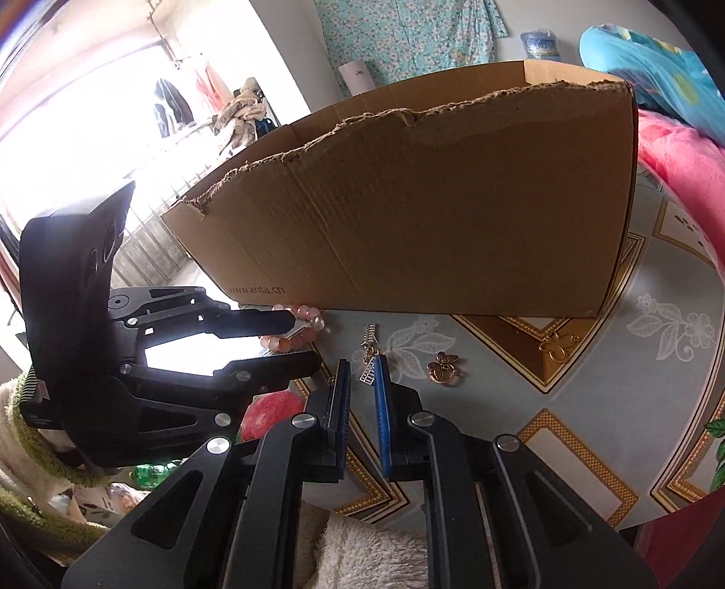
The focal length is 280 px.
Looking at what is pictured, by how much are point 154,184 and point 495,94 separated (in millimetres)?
2768

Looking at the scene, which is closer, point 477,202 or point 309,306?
point 477,202

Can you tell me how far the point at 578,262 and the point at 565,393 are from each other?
0.196ft

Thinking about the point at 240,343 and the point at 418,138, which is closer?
the point at 418,138

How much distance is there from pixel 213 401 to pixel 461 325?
13.1cm

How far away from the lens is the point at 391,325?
0.168 m

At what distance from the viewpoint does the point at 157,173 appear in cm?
184.4

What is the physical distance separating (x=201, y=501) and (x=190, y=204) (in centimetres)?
17.2

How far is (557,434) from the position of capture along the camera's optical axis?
86mm

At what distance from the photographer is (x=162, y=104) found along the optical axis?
1.435m

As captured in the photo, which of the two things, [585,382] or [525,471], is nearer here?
[525,471]

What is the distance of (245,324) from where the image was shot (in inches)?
6.57

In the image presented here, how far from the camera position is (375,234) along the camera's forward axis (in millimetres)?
131

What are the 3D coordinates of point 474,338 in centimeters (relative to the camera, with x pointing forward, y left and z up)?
(13.8, -6.0, -2.0)

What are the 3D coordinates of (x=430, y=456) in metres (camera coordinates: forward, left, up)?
(0.063, -0.019, -0.041)

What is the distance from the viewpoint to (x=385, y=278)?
0.154 metres

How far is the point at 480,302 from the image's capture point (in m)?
0.140

